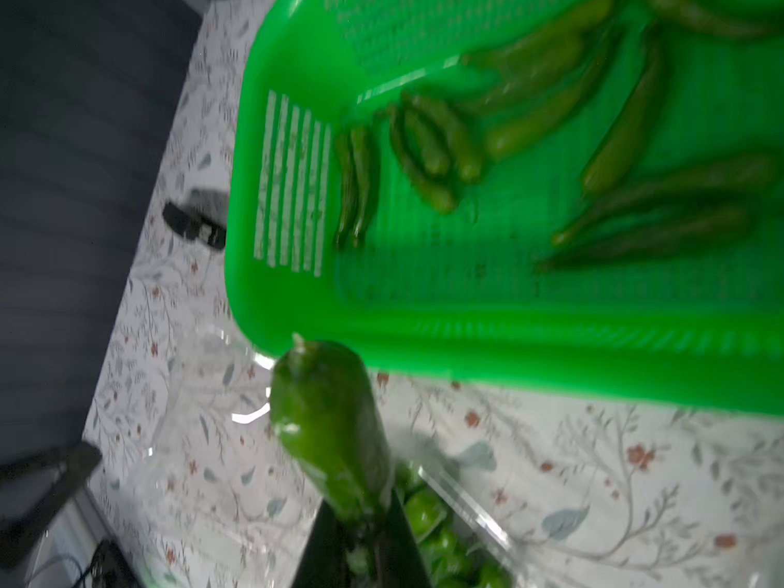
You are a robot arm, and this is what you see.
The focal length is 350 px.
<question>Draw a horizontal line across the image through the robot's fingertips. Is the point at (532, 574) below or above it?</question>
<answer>Below.</answer>
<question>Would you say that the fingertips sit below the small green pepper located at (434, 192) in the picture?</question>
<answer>Yes.</answer>
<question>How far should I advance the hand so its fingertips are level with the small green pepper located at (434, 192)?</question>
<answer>About 8 in.</answer>
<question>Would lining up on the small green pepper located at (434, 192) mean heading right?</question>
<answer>Yes.</answer>
